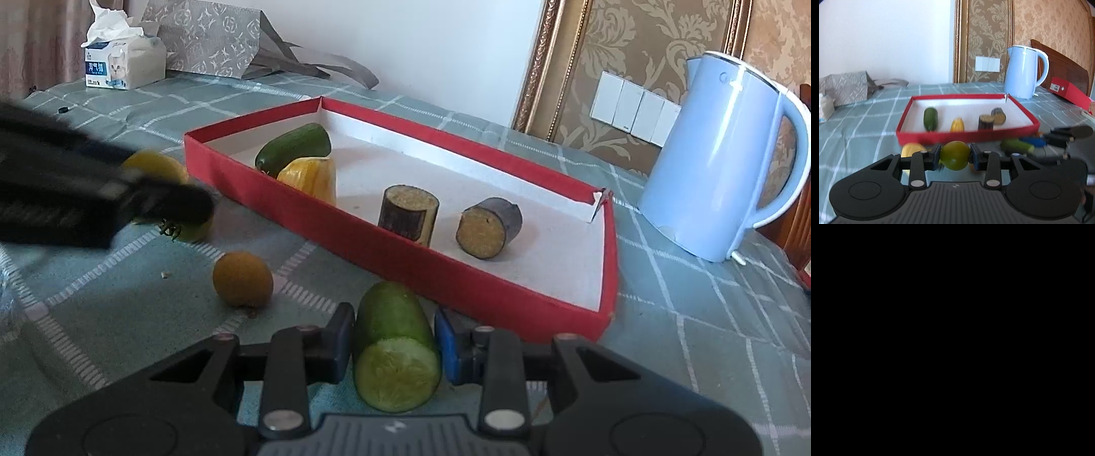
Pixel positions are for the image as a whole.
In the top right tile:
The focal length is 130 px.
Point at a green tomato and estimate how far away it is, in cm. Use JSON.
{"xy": [955, 155], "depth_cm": 12.5}
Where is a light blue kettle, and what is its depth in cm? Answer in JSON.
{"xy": [1024, 72], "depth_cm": 47.9}
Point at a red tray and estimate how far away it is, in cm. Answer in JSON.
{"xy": [965, 136], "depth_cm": 23.5}
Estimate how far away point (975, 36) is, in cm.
63.5
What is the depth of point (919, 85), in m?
0.593
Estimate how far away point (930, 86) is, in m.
0.590
